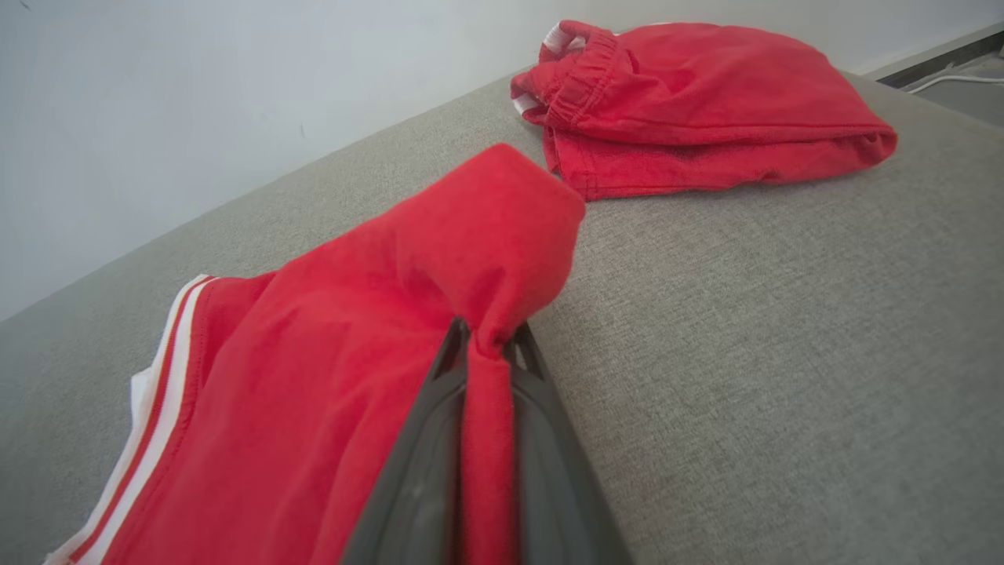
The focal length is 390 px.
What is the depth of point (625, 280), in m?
0.164
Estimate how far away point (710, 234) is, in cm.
16.6
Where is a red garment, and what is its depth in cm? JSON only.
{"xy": [678, 107], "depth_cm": 17.0}
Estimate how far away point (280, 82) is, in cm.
46.9
